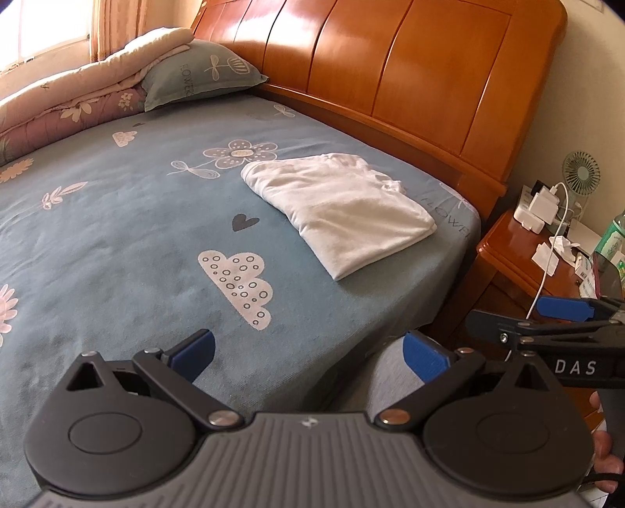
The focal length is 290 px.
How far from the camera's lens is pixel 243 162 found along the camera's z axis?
55.1cm

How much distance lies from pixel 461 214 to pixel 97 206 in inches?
26.67

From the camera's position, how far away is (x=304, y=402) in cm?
27.7

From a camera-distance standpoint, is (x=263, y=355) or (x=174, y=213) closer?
(x=263, y=355)

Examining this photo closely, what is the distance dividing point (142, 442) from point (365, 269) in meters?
0.348

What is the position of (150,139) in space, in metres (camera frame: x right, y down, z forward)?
(-0.404, -0.312, 0.610)

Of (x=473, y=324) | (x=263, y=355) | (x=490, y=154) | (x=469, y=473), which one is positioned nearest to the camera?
(x=469, y=473)

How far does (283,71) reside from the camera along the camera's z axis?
84.4cm

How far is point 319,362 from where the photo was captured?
28.5 cm

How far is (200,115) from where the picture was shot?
75.5 centimetres

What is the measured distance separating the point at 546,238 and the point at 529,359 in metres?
0.581

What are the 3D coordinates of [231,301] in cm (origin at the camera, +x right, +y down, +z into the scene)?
(-8.7, 4.3, 31.5)

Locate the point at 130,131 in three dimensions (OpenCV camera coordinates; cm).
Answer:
(-51.1, -37.5, 65.1)

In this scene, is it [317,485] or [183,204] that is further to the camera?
[183,204]

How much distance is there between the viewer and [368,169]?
510 millimetres

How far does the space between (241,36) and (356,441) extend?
1372mm

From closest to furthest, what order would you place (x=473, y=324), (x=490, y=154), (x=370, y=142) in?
(x=473, y=324) → (x=490, y=154) → (x=370, y=142)

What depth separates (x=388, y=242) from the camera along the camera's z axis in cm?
39.9

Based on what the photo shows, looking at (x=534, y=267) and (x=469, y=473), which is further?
(x=534, y=267)

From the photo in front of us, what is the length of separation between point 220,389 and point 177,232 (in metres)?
0.236

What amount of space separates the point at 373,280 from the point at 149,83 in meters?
0.980

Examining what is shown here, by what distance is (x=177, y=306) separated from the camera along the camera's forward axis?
0.299 metres

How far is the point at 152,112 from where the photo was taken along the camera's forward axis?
0.774 m
